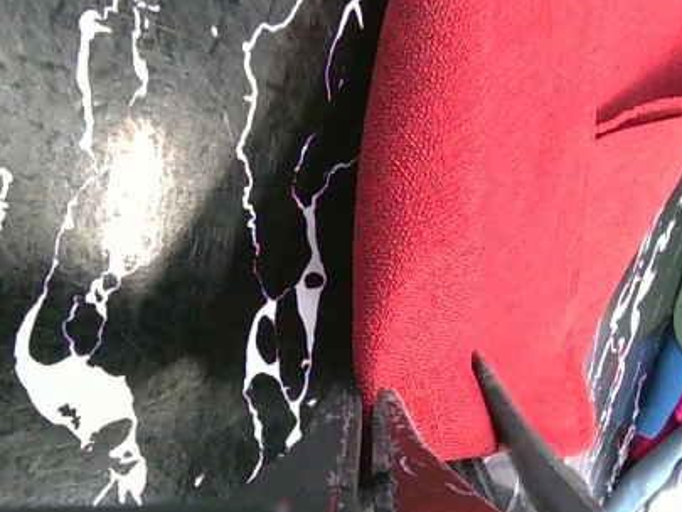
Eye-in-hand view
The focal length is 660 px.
Operator: I need to know which of the point at (106, 179) and the point at (660, 359) is farther from the camera.
(A) the point at (660, 359) (B) the point at (106, 179)
Robot: (A)
Operator: does the point at (676, 36) sit closer to the lens than the point at (415, 334) does
(A) No (B) Yes
Robot: (A)
Operator: Please tell me the depth of the point at (266, 425) as seen from the camera.
(A) 17 centimetres (B) 9 centimetres
Robot: (A)
Operator: Depth reading at the point at (204, 80)?
(A) 13 centimetres (B) 6 centimetres
Robot: (A)
Operator: The point at (61, 105) closer than 20 centimetres to the lens?
(A) No (B) Yes
Robot: (B)
